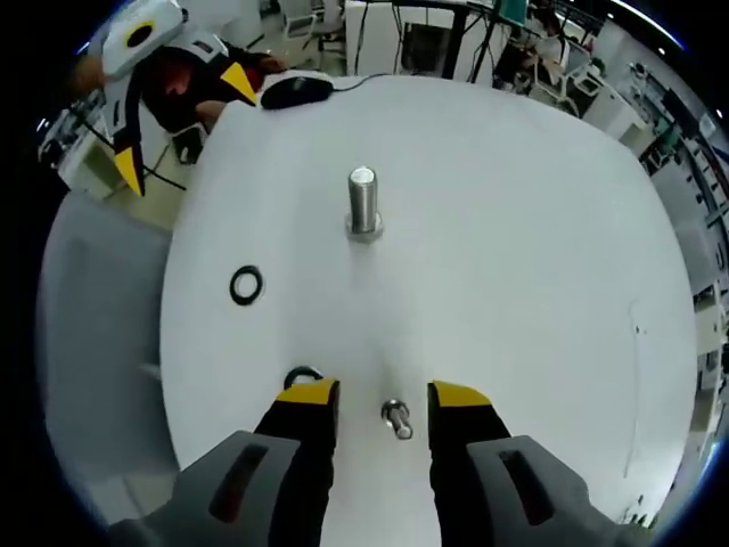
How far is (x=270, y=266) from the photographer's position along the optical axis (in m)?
0.197

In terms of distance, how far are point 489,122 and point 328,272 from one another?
1.048 ft

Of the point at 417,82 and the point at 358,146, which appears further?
the point at 417,82

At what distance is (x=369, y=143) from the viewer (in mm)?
247

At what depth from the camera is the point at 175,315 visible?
180mm

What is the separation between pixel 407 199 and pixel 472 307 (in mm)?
115

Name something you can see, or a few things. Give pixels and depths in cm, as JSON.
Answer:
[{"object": "large upright bolt", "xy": [362, 204], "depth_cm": 16.3}, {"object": "small upright bolt", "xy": [395, 417], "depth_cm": 13.2}]

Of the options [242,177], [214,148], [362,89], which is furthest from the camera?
[362,89]

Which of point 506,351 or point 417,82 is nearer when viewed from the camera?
point 506,351

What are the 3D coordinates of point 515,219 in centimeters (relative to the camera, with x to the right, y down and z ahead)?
(15.0, -6.2, 21.9)

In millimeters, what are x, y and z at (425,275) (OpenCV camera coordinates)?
(43, -3, 196)

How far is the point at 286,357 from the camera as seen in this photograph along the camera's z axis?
0.567ft

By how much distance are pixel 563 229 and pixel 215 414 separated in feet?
1.344

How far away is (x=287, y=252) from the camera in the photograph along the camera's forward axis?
0.201m

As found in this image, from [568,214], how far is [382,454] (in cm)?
33.5

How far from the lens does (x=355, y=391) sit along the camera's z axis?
0.166m

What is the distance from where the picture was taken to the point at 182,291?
0.188m

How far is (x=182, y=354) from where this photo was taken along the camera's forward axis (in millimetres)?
168
